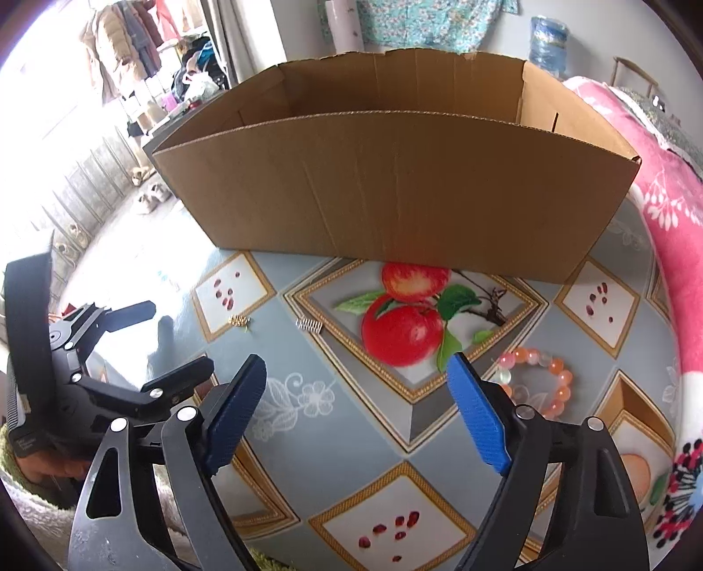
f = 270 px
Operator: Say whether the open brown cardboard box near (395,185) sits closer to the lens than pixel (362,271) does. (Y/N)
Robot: Y.
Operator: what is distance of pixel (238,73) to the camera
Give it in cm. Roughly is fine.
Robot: 119 cm.
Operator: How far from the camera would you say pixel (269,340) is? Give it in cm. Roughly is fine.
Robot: 23 cm.
